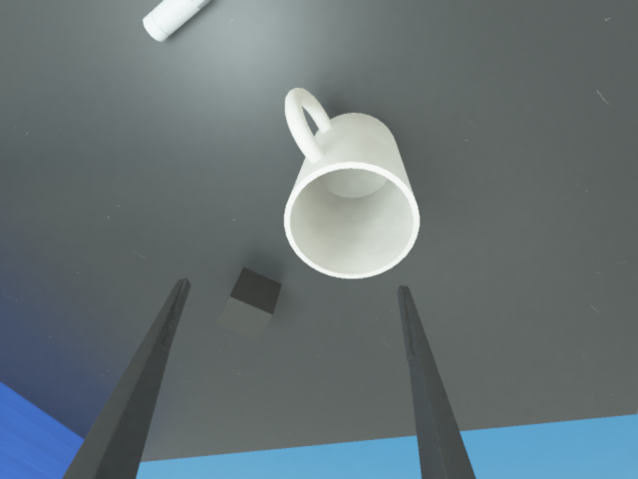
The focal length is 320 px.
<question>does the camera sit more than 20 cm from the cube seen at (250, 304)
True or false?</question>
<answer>true</answer>
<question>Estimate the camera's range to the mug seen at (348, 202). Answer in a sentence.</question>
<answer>I'd say 28.7 cm.</answer>
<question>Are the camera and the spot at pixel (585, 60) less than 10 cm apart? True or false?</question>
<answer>false</answer>
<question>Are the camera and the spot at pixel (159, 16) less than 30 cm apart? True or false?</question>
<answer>true</answer>
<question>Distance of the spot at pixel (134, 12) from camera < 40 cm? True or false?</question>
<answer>true</answer>
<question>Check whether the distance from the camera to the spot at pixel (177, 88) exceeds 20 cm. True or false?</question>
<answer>true</answer>
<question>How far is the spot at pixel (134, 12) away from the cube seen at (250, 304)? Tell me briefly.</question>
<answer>Estimated: 25.5 cm.</answer>
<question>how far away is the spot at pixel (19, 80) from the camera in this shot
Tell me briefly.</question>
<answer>Roughly 27.0 cm.</answer>
